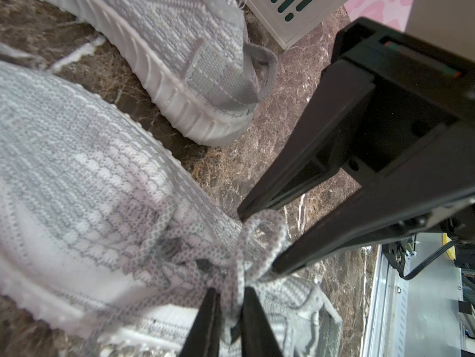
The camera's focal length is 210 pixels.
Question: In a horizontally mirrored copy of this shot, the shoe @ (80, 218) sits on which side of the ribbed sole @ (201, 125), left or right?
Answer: Right.

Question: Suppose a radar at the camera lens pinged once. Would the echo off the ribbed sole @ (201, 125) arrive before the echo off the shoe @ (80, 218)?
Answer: No.

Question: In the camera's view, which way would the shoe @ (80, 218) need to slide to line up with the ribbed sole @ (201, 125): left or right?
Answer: Right.

